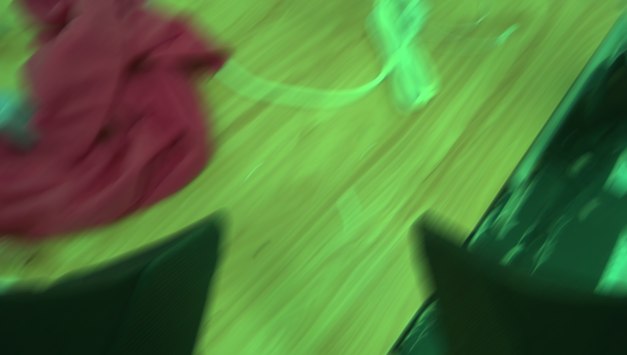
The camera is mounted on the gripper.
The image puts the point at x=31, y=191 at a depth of 11.0 in.
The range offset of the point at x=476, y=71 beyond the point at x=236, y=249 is 4.3 in.
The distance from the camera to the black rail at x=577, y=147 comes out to 14.3 in.
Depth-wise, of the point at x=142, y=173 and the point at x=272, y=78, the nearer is the point at x=142, y=173.
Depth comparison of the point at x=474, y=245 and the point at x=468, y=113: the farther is the point at x=468, y=113.
